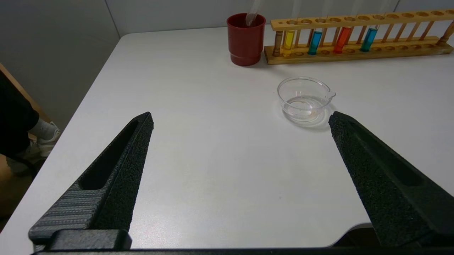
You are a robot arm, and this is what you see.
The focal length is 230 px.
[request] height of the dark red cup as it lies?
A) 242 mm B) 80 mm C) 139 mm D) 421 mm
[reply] B)
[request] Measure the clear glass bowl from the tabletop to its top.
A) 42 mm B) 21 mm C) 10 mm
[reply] B)
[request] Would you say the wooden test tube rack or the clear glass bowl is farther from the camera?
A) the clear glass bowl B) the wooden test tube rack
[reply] B)
